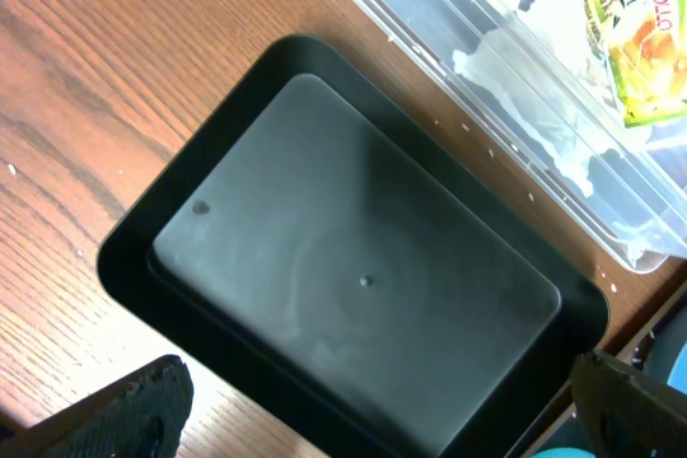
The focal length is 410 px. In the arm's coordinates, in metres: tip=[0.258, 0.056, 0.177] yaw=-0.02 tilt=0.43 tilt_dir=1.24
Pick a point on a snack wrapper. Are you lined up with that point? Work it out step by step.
Snack wrapper: pixel (645, 32)
Spot straight below the gripper: (338, 265)
Error right in the picture ≈ 0.176 m
Error up in the picture ≈ 0.145 m
Picture right, in the arm's axes = (cos(yaw), sin(yaw)) = (cos(-0.02), sin(-0.02)) = (1.000, -0.020)
Picture up, in the arm's axes = (-sin(yaw), cos(yaw)) = (0.020, 1.000)
Move = error right × picture right + error up × picture up = 0.176 × (1.000, -0.020) + 0.145 × (0.020, 1.000) = (0.179, 0.141) m
New position = tip + move = (0.258, 0.056) + (0.179, 0.141) = (0.437, 0.197) m
Length of the move = √(0.179² + 0.141²) = 0.228 m
Lined up (within 0.02 m)? 0.228 ≥ 0.02, so no
